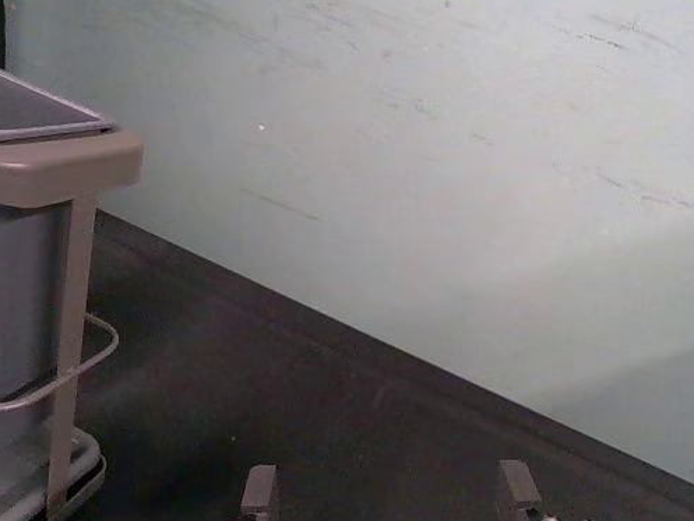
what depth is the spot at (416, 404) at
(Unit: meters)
Close to 0.381 meters.
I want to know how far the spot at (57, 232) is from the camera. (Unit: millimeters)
Roughly 175 millimeters from the viewpoint.
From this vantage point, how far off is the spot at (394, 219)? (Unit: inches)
Roughly 28.4 inches.
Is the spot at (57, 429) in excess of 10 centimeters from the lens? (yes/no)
yes
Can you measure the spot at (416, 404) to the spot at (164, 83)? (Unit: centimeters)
Looks like 59.1 centimeters.
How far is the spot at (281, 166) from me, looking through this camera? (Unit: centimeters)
The depth is 74.6 centimeters.
